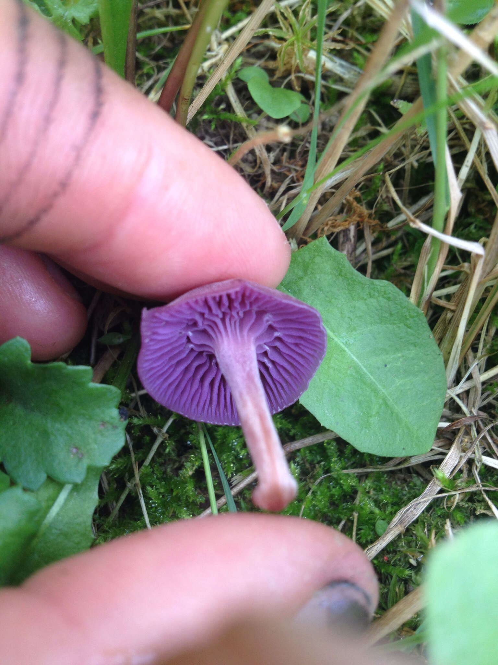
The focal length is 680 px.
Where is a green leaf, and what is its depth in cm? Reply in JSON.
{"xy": [368, 356], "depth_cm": 10.2}
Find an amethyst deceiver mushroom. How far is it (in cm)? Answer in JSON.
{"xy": [235, 367], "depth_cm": 9.5}
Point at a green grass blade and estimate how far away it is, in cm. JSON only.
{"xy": [207, 470], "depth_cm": 10.1}
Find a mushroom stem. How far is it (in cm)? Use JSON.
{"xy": [257, 425], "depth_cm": 9.0}
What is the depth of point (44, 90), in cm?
7.9
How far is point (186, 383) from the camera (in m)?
0.10
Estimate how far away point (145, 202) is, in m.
0.09
